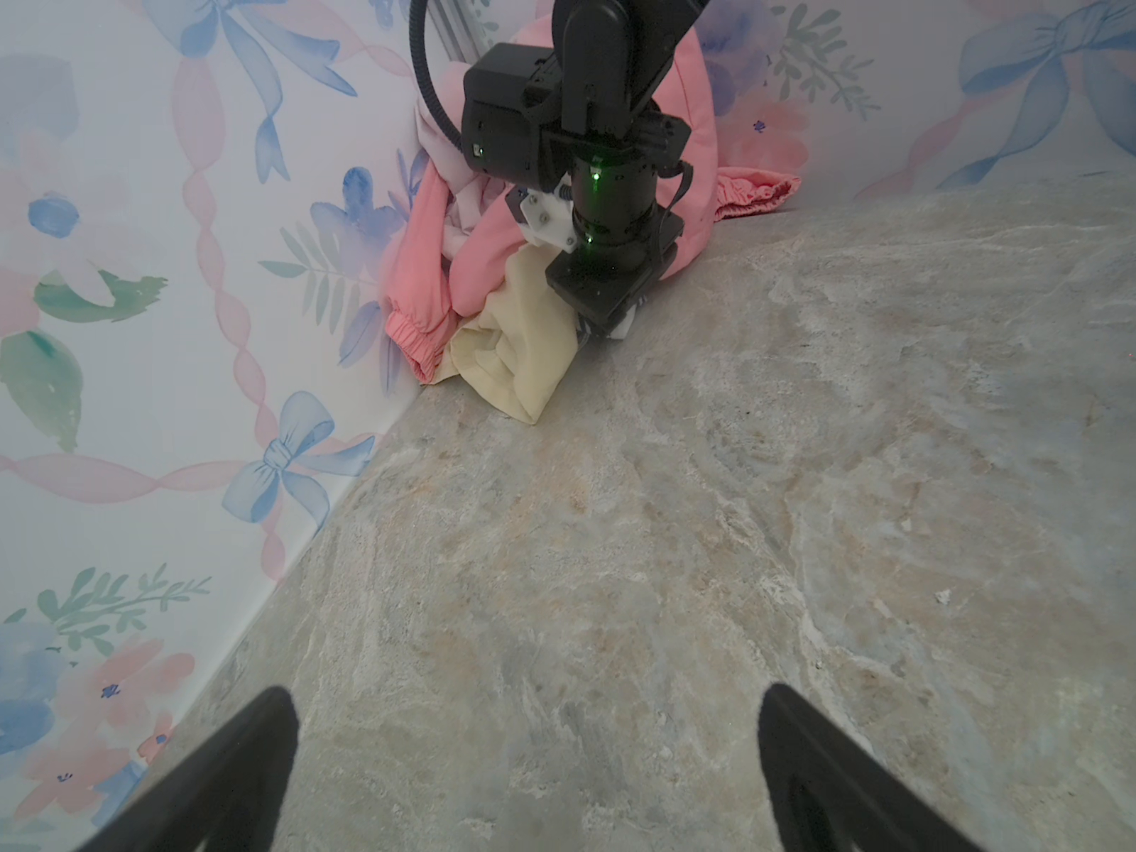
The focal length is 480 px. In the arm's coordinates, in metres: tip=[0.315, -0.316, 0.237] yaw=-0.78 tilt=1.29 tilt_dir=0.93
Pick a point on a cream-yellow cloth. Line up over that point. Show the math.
Cream-yellow cloth: at (512, 350)
Spot straight below the gripper: (725, 851)
Error right in the image ≈ -0.091 m
Error up in the image ≈ 0.375 m
Image right, in the arm's axes = (cos(yaw), sin(yaw)) = (cos(-0.78), sin(-0.78)) = (0.711, -0.703)
Image up, in the arm's axes = (-sin(yaw), cos(yaw)) = (0.703, 0.711)
Move = error right * image right + error up * image up = -0.091 * (0.711, -0.703) + 0.375 * (0.703, 0.711) = (0.199, 0.331) m
Target = tip + move = (0.315, -0.316) + (0.199, 0.331) = (0.514, 0.015) m
Distance to move = sqrt(0.199^2 + 0.331^2) = 0.386 m
Already lined up (within 0.02 m)? 0.386 >= 0.02, so no
